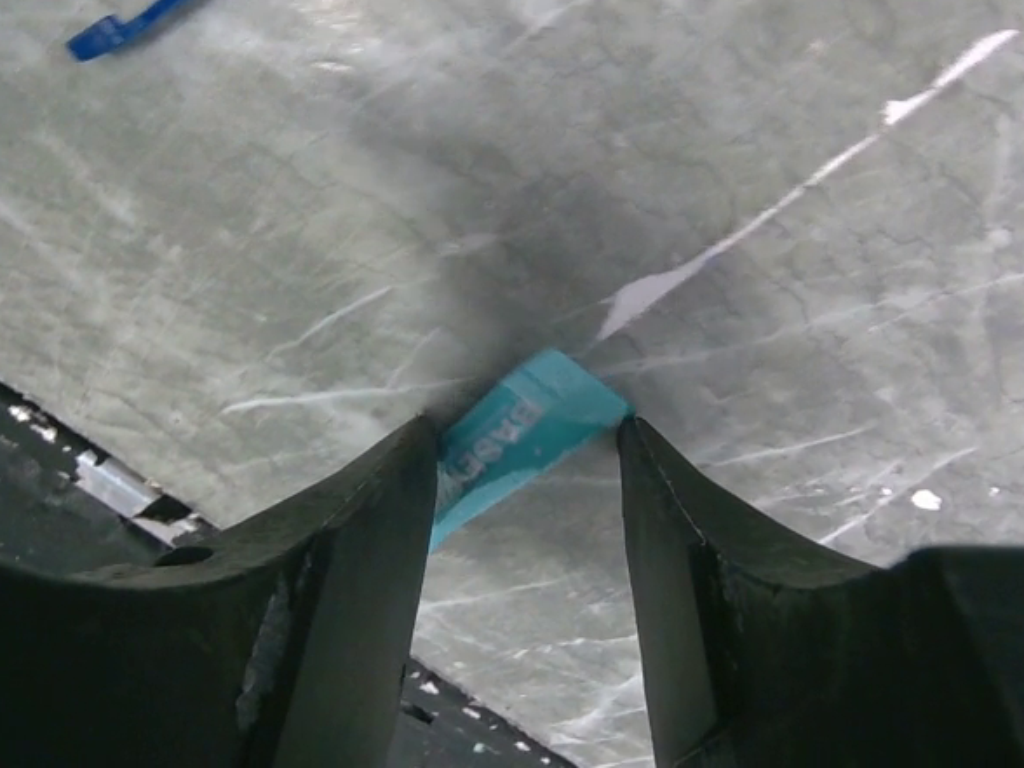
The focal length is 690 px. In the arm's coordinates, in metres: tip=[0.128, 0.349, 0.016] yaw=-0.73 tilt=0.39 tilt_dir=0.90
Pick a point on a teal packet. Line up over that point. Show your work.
Teal packet: pixel (547, 406)
Spot straight below the gripper: (526, 431)
Error right in the image ~ 0.005 m
Error up in the image ~ 0.010 m
Image right, in the arm's axes = (cos(yaw), sin(yaw)) = (cos(-0.73), sin(-0.73)) = (0.745, -0.667)
Image up, in the arm's axes = (-sin(yaw), cos(yaw)) = (0.667, 0.745)
Move = error right * image right + error up * image up = 0.005 * (0.745, -0.667) + 0.010 * (0.667, 0.745) = (0.010, 0.004) m
New position = tip + move = (0.128, 0.349) + (0.010, 0.004) = (0.138, 0.353) m
Length of the move = sqrt(0.010**2 + 0.004**2) = 0.011 m
Lined up before the move (within 0.02 m)? 0.011 < 0.02, so yes
